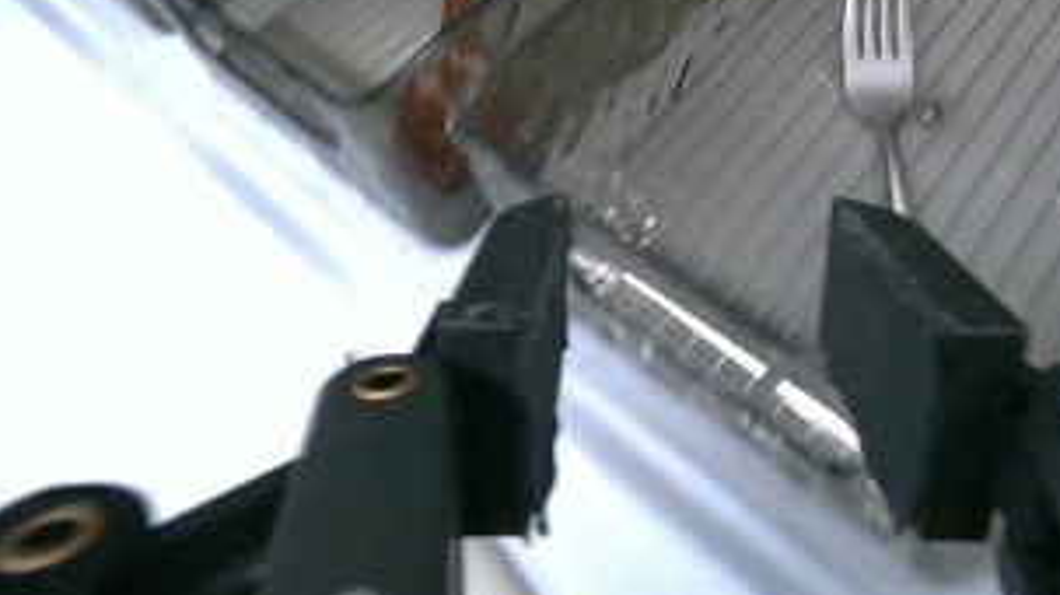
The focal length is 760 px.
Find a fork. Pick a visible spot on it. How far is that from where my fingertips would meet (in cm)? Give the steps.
Where the fingertips would meet: pixel (681, 243), depth: about 11.2 cm
Fork: pixel (876, 33), depth: about 27.8 cm
Ahead = object depth - fingertip depth = 27.8 - 11.2 = 16.6 cm
Right of the fingertips: about 8.4 cm
Down from the fingertips: about -6.7 cm
Total distance = sqrt(ahead^2 + right^2 + down^2) = sqrt(16.6^2 + 8.4^2 + (-6.7)^2) = 19.8 cm
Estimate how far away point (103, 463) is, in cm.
22.5
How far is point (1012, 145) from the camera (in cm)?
24.8
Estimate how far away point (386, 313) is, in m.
0.24
